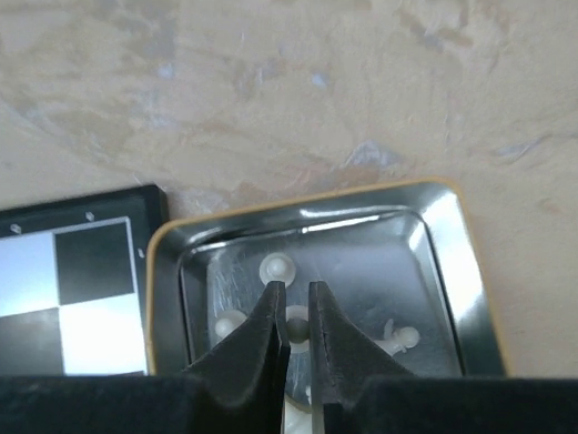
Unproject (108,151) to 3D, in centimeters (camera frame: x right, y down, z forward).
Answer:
(-8.6, -3.1, 23.3)

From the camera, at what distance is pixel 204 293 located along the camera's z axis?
211 mm

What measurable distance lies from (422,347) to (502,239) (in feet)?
0.21

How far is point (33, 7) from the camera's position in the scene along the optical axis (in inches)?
10.00

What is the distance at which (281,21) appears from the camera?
9.83 inches

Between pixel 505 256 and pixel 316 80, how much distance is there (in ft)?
0.40

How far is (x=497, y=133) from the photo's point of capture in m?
0.23

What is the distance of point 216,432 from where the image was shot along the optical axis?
0.142ft

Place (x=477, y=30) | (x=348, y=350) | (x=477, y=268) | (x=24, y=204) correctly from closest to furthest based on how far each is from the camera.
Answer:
(x=348, y=350)
(x=477, y=268)
(x=24, y=204)
(x=477, y=30)

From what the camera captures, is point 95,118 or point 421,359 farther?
point 95,118

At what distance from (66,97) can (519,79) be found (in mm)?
224

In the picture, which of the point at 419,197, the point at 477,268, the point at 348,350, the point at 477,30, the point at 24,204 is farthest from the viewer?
the point at 477,30

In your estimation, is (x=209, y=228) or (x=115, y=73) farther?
(x=115, y=73)

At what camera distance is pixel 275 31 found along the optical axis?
9.77 inches

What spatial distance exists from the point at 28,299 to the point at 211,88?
0.13 metres

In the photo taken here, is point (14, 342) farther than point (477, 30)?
No

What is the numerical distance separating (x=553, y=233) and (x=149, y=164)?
19.2 centimetres

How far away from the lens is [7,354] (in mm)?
194

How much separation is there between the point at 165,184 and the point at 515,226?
6.46 inches

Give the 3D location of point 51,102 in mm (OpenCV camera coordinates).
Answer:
(-116, -55, 240)

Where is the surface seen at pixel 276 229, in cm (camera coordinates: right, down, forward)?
(-0.5, 0.6, 21.0)

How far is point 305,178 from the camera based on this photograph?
22.8cm

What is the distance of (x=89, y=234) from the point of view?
20.6 centimetres
